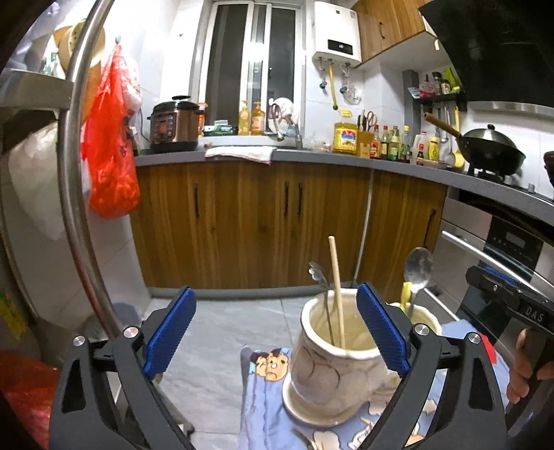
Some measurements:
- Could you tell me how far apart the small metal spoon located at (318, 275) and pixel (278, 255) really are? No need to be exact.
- 87 cm
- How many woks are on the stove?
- One
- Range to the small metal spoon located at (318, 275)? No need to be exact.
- 19 cm
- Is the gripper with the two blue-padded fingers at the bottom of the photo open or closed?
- The gripper is open.
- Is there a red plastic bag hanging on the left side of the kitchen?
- Yes, there is
